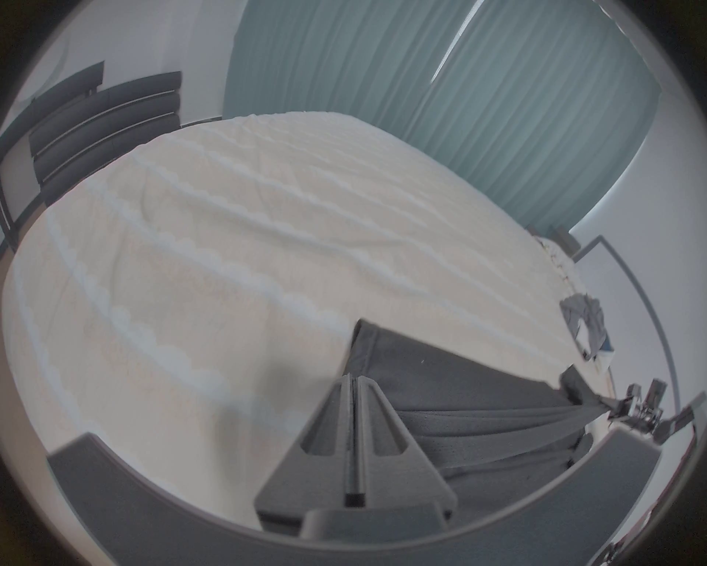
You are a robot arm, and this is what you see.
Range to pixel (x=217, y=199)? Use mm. The depth is 173 mm.
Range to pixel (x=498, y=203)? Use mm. The depth is 1234 mm.
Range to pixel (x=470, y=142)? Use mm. The depth is 1010 mm.
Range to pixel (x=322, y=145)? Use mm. The depth is 373 mm.
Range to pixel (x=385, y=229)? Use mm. The depth is 251 mm.
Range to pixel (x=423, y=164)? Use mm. The depth is 673 mm.
